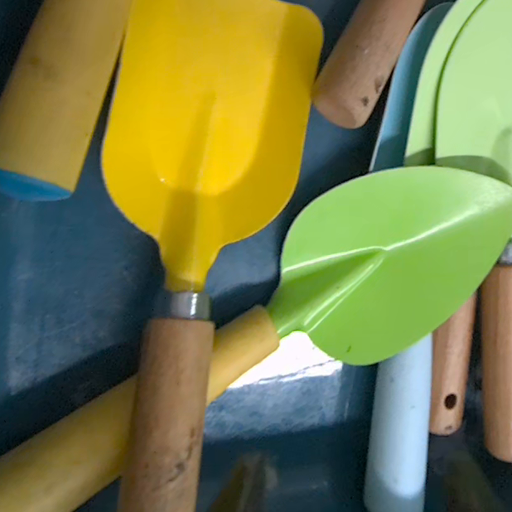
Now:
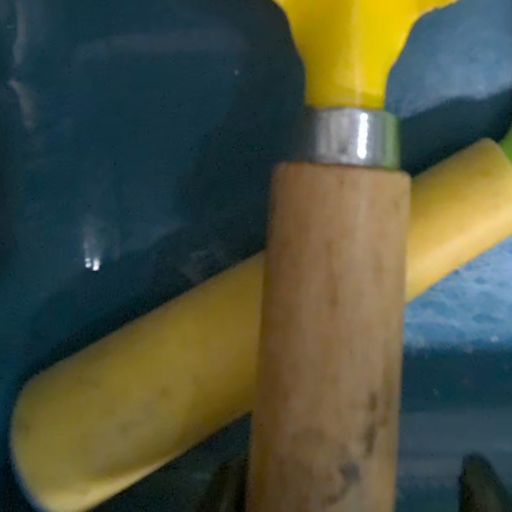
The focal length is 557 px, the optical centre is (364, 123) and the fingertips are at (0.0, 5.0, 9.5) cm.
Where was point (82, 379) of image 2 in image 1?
[17, 464]
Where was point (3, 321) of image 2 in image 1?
out of view
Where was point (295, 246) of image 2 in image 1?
[160, 358]
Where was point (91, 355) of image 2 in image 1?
[19, 450]
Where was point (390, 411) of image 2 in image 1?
[199, 438]
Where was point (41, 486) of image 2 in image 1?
out of view
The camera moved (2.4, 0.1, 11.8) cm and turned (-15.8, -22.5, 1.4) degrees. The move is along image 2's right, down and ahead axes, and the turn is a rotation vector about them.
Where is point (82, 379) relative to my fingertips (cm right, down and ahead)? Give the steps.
Same point in image 1: (17, 464)
Lens distortion: small
With the camera's turn undone = (17, 464) rotated by (15.8, 22.5, -1.4) degrees = (297, 253)
Shift in x = 297 − 82 = 215 px
Pixels from centre = 297 − 364 = -67 px
Depth = (focal length × move right − pixels from centre × move ahead) / shift = (557 × 2.4 − (-67) × 11.8) / 215 = (1336.8 − (-790.6)) / 215 = 2127.4 / 215 = 9.9 cm
Right of the camera ≈ -5.0 cm
Down from the camera ≈ 4.3 cm
From the fingertips = (right, down, depth) − fingertips = (-5.0, 4.3, 9.9) − (0.0, 5.0, 9.5) = (-5.0, -0.7, 0.4) cm
If I closed now, would that point be between the fingertips? no
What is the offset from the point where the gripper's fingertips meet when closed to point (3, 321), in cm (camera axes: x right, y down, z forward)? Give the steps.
Same point in image 1: out of view, so can't triangulate
Depth by eye ≈ 11.1 cm
Right of the camera ≈ -7.2 cm
Down from the camera ≈ 3.7 cm
From the fingertips = (right, down, depth) − fingertips = (-7.2, 3.7, 11.1) − (0.0, 5.0, 9.5) = (-7.2, -1.3, 1.6) cm
If I closed now, would that point be between the fingertips? no
